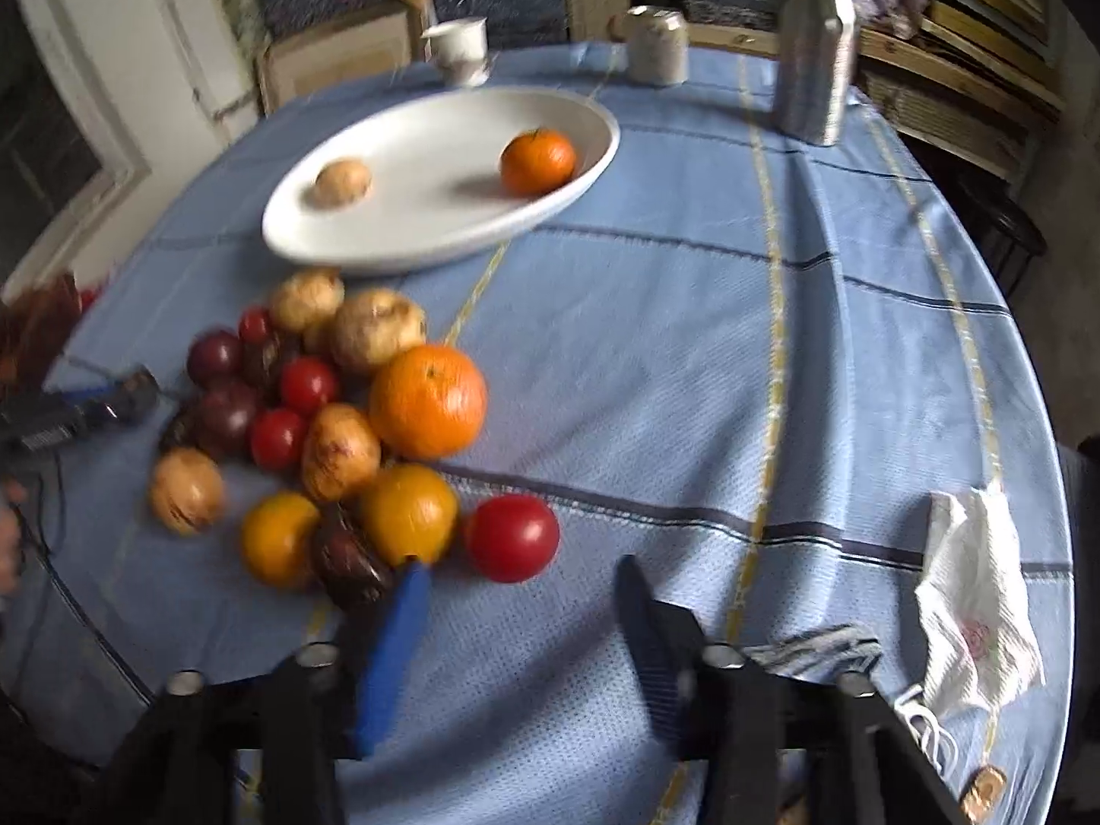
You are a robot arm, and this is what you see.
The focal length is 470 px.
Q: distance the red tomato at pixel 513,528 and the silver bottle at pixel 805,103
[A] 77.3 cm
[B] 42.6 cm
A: B
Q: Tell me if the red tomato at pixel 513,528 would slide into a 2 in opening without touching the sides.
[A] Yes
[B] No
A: A
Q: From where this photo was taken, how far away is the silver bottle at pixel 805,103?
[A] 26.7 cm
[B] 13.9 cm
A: A
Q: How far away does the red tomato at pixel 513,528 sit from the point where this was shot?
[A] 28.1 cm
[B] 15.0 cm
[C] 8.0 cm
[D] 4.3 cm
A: B
